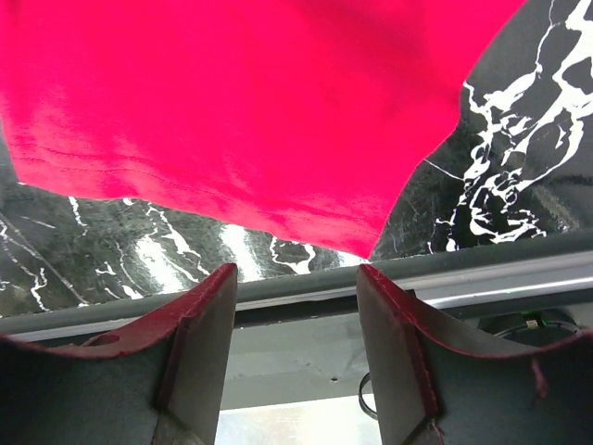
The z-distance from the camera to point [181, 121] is fifteen centimetres.
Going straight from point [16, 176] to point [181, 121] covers nine centimetres.
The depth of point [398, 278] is twenty-four centimetres.
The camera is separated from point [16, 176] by sixteen centimetres.
